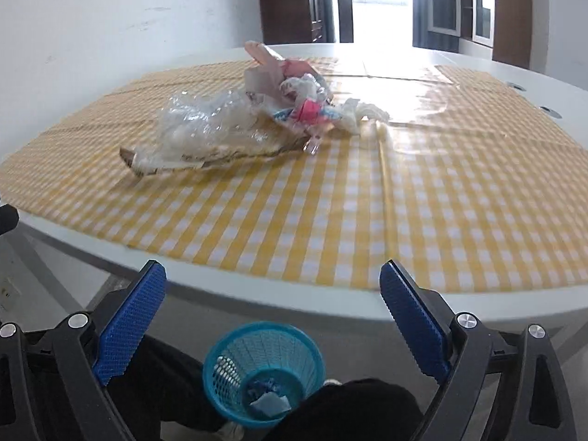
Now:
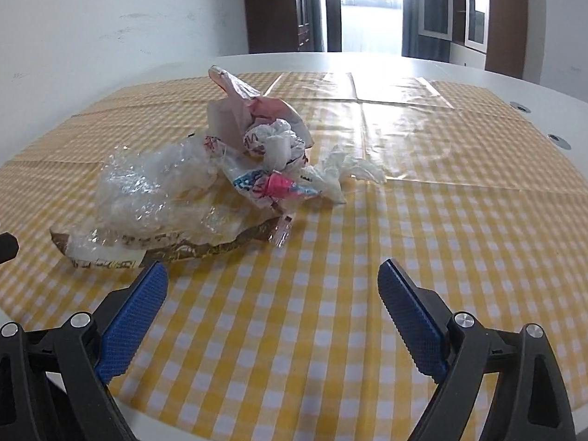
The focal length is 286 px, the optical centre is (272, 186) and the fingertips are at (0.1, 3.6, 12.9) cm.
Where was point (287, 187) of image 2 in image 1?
[317, 111]
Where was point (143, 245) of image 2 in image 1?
[200, 160]
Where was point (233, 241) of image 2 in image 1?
[276, 151]
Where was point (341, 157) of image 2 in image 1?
[356, 101]
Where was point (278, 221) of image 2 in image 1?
[310, 138]
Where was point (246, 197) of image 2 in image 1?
[284, 126]
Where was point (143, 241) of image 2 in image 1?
[200, 158]
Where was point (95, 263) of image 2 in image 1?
[161, 168]
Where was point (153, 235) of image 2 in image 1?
[209, 153]
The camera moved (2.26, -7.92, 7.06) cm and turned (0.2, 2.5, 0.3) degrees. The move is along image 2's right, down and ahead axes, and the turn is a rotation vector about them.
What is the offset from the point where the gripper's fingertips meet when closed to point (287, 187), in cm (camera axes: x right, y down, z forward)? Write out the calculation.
In image 1: (317, 111)
Lens distortion: small
Without the rotation = (317, 111) rotated by (-0.2, -2.5, -0.3) degrees = (304, 112)
Parallax in y = 112 - 187 = -75 px
Pixels from centre = 112 - 186 = -74 px
Depth = (focal length * move down - pixels from centre * move ahead) / parallax = (286 * (-7.92) - (-74) * 7.06) / (-75) = (-2265.12 - (-522.44)) / (-75) = -1742.68 / (-75) = 23.2 cm
Right of the camera = (x - centre x) * depth / focal length = (287 - 272) * 23.2 / 286 = 1.2 cm
Down from the camera = (y - centre y) * depth / focal length = (187 - 186) * 23.2 / 286 = 0.1 cm
Offset = (right, down, depth) - fingertips = (1.2, 0.1, 23.2) - (0.1, 3.6, 12.9) = (1.1, -3.5, 10.3) cm
Would closing now pinch that exact spot? no
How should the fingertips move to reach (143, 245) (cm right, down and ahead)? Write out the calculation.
In image 1: (200, 160)
Lens distortion: too large to triangulate
Estimated depth: about 22.7 cm
Right of the camera: about -11.3 cm
Down from the camera: about 5.2 cm
Offset = (right, down, depth) - fingertips = (-11.3, 5.2, 22.7) - (0.1, 3.6, 12.9) = (-11.4, 1.6, 9.8) cm
Would closing now pinch that exact spot? no
